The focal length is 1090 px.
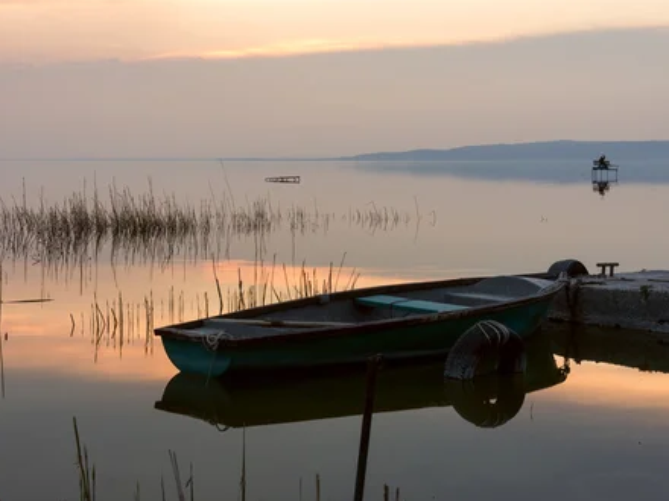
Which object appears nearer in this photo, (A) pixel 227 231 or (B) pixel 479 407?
(B) pixel 479 407

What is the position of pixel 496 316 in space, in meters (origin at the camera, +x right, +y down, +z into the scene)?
(1.36, 0.56, 9.18)

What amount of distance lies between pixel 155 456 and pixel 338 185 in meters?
50.0

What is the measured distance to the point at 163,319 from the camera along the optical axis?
37.6 feet

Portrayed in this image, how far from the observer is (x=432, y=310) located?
9253 millimetres

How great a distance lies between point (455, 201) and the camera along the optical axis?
3797 centimetres

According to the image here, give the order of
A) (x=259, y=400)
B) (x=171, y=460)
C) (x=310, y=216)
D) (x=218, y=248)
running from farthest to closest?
(x=310, y=216) → (x=218, y=248) → (x=259, y=400) → (x=171, y=460)

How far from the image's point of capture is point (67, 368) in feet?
29.7

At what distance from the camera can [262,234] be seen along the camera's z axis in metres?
22.1

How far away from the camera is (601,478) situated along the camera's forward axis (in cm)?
614

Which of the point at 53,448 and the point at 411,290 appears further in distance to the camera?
the point at 411,290

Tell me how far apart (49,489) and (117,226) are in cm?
1429

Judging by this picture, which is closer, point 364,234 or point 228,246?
point 228,246

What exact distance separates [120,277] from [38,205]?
19.6 meters

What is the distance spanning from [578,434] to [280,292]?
6.89 meters

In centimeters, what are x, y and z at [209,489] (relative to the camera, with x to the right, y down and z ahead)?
(-68, 130, 587)

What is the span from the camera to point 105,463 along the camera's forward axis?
6.30 m

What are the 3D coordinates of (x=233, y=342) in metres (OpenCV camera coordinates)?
(-0.72, 0.66, 7.74)

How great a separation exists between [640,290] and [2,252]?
1082cm

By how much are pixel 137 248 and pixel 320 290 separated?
563 cm

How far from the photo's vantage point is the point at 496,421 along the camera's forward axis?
7.58 m

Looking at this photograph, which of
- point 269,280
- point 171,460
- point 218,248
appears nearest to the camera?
point 171,460

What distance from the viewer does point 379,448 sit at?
6.72m
